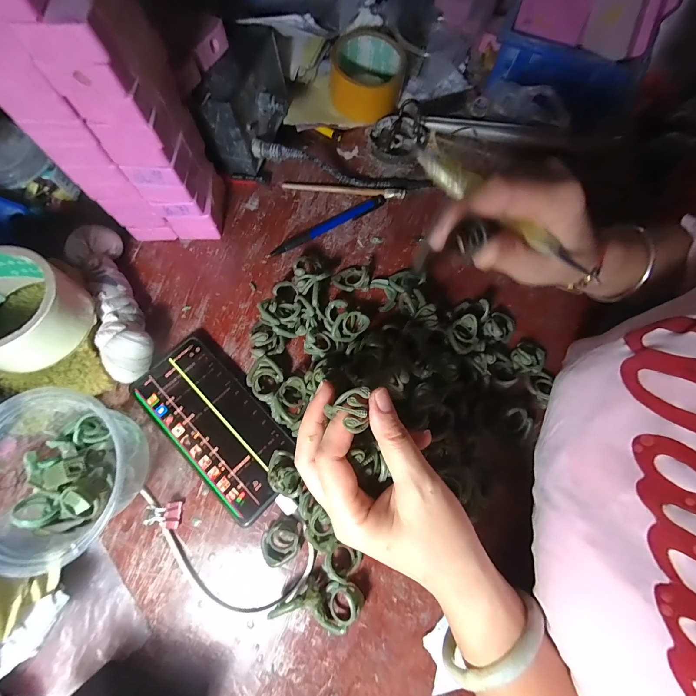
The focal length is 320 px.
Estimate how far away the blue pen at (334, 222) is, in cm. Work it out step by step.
Edges: (269, 254), (384, 198)
Actual size across the line of sight ≈ 14.1 cm
Size in the image = √((384 − 269)² + (254 − 198)²) = 128 px
Depth = focal length × actual size / size in the image = 320 × 14.1 / 128 = 35.2 cm
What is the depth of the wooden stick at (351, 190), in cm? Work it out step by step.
Edges: (280, 185), (406, 194)
Actual size across the line of sight ≈ 14.3 cm
Size in the image = √((406 − 280)² + (194 − 185)²) = 126 px
Depth = focal length × actual size / size in the image = 320 × 14.3 / 126 = 36.3 cm
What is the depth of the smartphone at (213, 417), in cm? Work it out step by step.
Edges: (159, 361), (274, 501)
Actual size across the line of sight ≈ 16.1 cm
Size in the image = √((274 − 159)² + (501 − 361)²) = 181 px
Depth = focal length × actual size / size in the image = 320 × 16.1 / 181 = 28.5 cm
